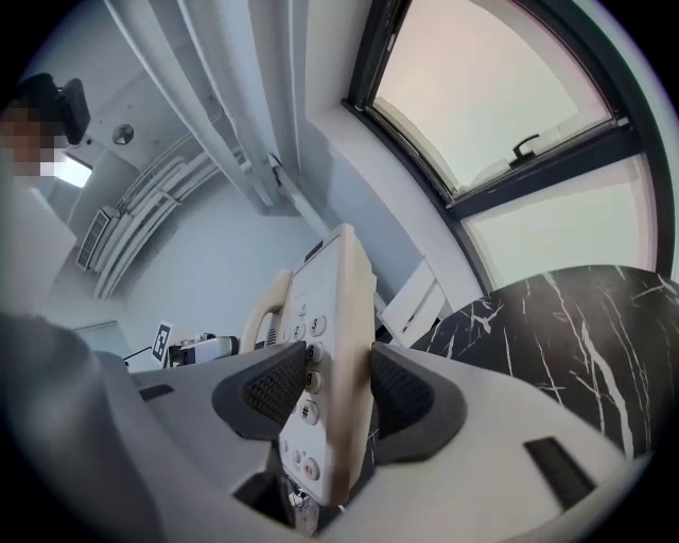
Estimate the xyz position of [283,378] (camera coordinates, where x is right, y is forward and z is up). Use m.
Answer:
(-0.030, 0.074, -0.059)

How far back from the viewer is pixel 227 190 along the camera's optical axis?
5.489 feet

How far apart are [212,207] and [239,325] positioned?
147.2 centimetres

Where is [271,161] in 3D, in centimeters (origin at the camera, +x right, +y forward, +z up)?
(-63.6, 128.0, 99.3)

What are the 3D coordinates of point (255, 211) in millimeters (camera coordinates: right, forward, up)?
(-990, 1717, 665)

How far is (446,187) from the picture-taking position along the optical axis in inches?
27.69

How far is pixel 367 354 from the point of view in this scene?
0.318 feet

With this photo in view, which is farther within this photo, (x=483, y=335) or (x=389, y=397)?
(x=483, y=335)

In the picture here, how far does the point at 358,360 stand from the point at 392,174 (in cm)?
88.5

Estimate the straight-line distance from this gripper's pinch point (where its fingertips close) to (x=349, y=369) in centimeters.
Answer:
2.7

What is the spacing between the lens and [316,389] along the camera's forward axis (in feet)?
0.280

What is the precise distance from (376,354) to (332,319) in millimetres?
34

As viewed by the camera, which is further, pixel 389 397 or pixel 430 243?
pixel 430 243

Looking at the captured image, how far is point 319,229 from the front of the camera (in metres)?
1.318

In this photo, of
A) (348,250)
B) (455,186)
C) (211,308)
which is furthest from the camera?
(211,308)

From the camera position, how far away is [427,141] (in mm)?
639

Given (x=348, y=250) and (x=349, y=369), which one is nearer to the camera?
(x=349, y=369)

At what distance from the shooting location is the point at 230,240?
164.8 cm

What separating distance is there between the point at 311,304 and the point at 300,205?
4.442 feet

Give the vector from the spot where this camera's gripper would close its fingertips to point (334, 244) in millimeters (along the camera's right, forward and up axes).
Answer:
(4, 14, 71)

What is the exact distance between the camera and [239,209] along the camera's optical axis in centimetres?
168.8

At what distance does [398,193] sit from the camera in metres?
0.738

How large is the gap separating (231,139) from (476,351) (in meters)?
2.638

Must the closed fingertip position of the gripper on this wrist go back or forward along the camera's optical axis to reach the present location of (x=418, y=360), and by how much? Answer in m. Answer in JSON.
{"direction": "back", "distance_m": 0.038}

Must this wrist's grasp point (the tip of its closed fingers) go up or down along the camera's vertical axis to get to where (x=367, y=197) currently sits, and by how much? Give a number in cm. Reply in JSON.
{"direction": "up", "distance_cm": 43.1}

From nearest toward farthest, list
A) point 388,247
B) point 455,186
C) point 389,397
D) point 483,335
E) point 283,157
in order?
point 389,397 → point 483,335 → point 455,186 → point 388,247 → point 283,157

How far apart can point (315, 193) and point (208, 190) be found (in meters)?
1.482
